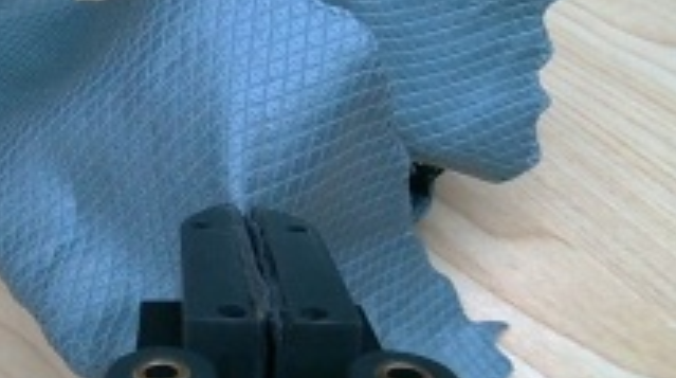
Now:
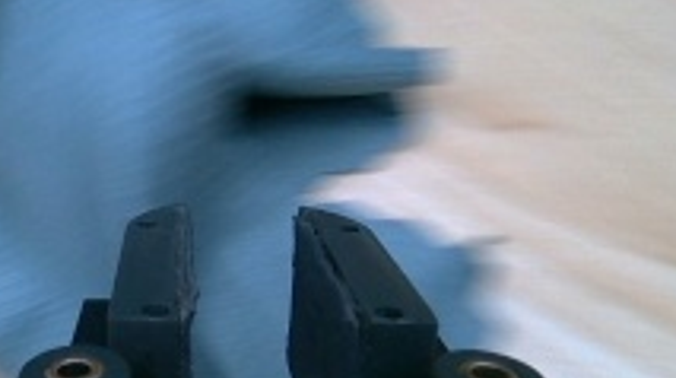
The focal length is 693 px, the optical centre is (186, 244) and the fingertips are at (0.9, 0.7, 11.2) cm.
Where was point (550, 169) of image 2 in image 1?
[559, 279]
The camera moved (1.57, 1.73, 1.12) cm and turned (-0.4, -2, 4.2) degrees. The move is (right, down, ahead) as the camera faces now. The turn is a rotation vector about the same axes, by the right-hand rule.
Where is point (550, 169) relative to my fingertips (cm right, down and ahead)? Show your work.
Same point in image 1: (559, 279)
Lens distortion: small
Corrected for the turn = (559, 279) rotated by (0.4, 2, -4.2) degrees = (592, 246)
Parallax in y = 246 - 169 = 77 px
Pixels from centre = 246 - 244 = 2 px
Depth = (focal length · move down - pixels from centre · move ahead) / parallax = (693 · 1.73 - 2 · 1.12) / 77 = (1198.89 - 2.24) / 77 = 1196.65 / 77 = 15.5 cm
Right of the camera = (x - centre x) · depth / focal length = (550 - 186) · 15.5 / 693 = 8.1 cm
Down from the camera = (y - centre y) · depth / focal length = (169 - 244) · 15.5 / 693 = -1.7 cm
Offset = (right, down, depth) - fingertips = (8.1, -1.7, 15.5) - (0.9, 0.7, 11.2) = (7.2, -2.4, 4.3) cm
Is that point where the fingertips would close? no
